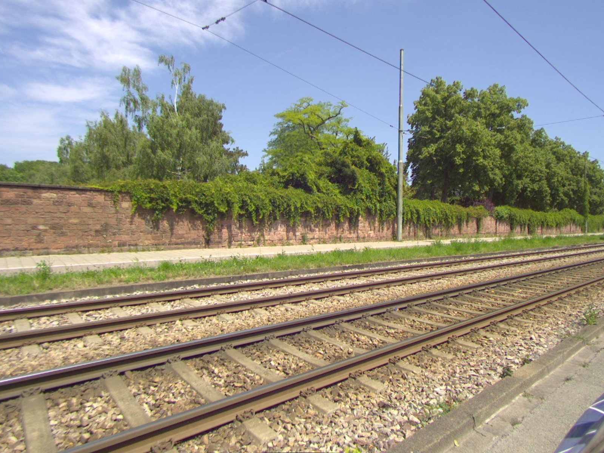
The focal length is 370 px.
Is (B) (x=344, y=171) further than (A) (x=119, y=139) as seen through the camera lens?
No

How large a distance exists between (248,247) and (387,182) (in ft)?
34.6

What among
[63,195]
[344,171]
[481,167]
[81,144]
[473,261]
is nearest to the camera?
[63,195]

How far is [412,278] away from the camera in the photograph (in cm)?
982

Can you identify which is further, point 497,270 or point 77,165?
point 77,165

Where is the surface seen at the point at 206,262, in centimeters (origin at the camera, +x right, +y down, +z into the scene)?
(-250, 91, 977)

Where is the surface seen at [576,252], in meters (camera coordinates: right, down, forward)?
(15.40, 1.40, 21.13)

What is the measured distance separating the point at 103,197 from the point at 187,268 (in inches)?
222

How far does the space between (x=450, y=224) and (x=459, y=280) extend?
20.1 metres

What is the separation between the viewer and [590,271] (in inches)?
502

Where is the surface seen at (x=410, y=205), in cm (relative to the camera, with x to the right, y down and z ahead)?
(704, -129, 2446)

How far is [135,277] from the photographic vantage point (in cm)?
786

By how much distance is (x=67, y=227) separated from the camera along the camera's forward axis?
11.9m

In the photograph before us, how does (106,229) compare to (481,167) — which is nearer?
(106,229)

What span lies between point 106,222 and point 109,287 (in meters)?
6.14

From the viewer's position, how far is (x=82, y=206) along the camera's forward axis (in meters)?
12.1

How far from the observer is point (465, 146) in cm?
3472

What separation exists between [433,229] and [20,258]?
23941mm

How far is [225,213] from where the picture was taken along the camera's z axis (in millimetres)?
15189

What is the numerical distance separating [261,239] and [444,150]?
1222 inches

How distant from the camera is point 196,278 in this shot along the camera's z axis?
841 centimetres

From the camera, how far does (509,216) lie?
1465 inches

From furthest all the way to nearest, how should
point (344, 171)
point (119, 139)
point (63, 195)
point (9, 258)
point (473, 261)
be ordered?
point (119, 139) > point (344, 171) > point (473, 261) > point (63, 195) > point (9, 258)
